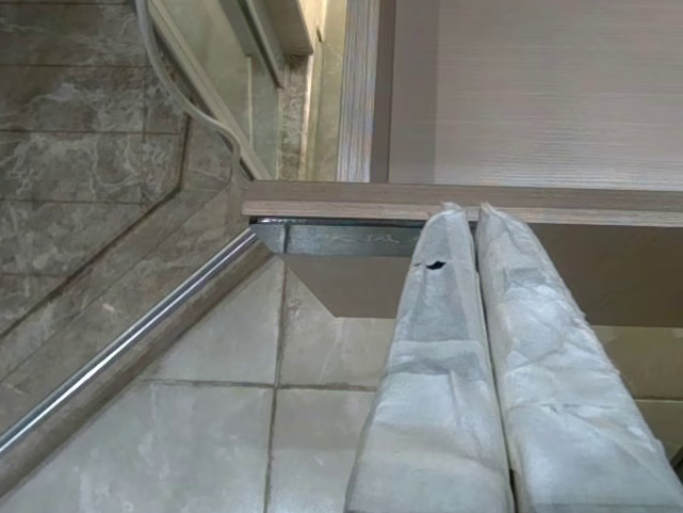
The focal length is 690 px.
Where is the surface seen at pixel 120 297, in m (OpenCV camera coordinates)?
(-0.207, 0.039, 0.683)

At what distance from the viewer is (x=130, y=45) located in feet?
2.50

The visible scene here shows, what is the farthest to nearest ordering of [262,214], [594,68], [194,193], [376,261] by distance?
1. [194,193]
2. [594,68]
3. [376,261]
4. [262,214]

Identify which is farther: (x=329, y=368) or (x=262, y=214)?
(x=329, y=368)

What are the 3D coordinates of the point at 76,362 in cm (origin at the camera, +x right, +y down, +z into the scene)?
(-24.3, 9.8, 67.0)

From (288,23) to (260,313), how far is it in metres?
0.27

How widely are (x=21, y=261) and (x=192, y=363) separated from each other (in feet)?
0.63

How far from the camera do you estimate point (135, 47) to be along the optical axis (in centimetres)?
76.0

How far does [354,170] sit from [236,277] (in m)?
0.38

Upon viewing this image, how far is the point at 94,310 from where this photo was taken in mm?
683

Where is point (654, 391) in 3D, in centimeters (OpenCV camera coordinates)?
(29.6, 12.9, 63.3)

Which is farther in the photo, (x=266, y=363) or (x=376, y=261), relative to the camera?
(x=266, y=363)

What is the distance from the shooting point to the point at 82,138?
73.8 cm

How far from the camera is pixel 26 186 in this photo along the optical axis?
728 mm

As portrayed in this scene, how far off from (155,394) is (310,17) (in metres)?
0.39

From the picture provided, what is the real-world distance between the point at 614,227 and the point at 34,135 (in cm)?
64.9

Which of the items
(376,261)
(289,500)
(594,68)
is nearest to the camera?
(376,261)

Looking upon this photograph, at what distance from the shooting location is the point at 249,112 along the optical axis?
24.08 inches

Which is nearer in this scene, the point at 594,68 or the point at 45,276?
the point at 594,68

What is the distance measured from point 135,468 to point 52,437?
8.0 cm

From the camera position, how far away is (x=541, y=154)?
440mm

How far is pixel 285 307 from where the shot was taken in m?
0.69

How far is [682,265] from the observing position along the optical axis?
296 mm
